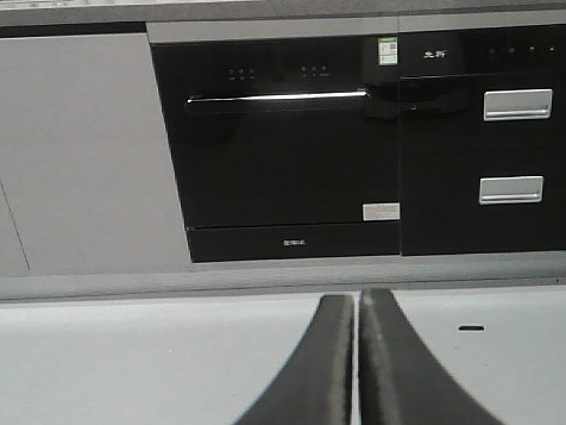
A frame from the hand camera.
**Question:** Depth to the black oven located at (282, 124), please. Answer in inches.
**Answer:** Looks like 58 in.

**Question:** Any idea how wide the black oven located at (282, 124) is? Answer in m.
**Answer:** About 0.57 m, judging by the image.

